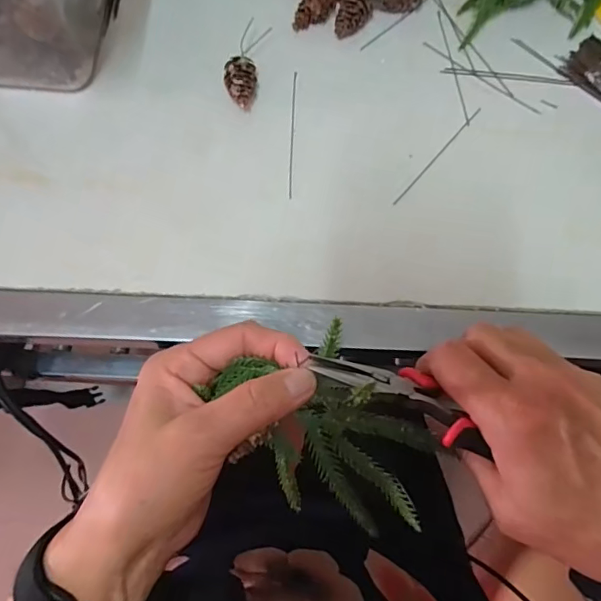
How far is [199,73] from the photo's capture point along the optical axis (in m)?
0.372

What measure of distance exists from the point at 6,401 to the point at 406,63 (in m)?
0.465

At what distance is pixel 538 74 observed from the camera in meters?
0.372

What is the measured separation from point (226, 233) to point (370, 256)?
9.7cm

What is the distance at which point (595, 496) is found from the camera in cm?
19.7

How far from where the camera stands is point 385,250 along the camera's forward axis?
0.336 m

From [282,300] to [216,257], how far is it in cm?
5.4

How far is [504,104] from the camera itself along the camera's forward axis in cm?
36.5

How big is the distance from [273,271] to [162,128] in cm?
13.5

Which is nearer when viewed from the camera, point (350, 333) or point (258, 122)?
point (350, 333)

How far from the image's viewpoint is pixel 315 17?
1.208 feet

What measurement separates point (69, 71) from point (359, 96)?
199 millimetres

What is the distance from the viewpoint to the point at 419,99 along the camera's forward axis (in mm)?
365

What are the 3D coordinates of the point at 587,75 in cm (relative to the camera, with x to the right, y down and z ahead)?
(20.7, -16.2, 36.5)

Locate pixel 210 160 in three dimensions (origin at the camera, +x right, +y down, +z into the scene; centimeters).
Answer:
(-6.4, -9.9, 35.9)

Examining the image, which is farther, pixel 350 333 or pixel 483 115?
pixel 483 115

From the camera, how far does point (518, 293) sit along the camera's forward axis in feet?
1.080

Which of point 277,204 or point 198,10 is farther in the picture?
point 198,10

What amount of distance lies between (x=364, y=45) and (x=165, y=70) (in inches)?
5.81

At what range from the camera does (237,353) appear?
25.1 centimetres

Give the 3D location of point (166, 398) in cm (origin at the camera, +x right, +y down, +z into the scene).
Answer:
(-6.2, 4.5, 23.6)
